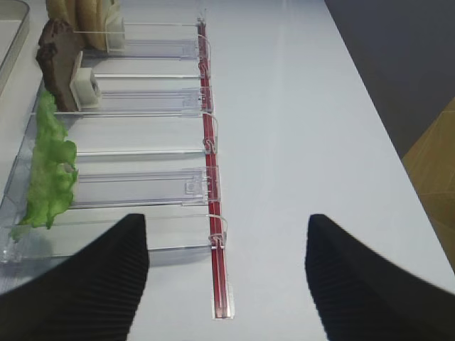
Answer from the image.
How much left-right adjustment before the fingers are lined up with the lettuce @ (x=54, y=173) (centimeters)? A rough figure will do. left 12
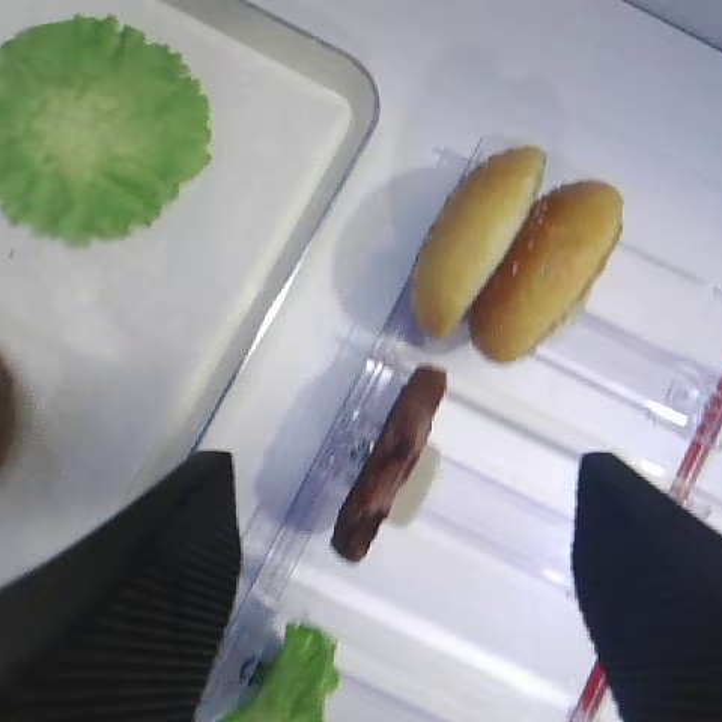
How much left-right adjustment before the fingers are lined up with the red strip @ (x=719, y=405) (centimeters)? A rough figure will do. right 16
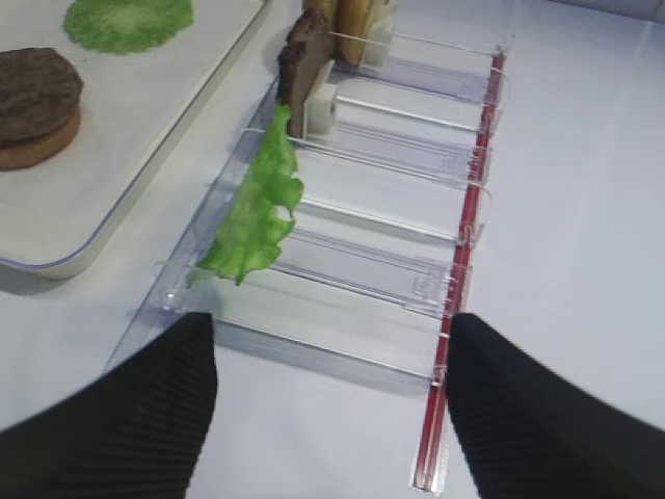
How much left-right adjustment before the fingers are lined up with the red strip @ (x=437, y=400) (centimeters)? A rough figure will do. right 6
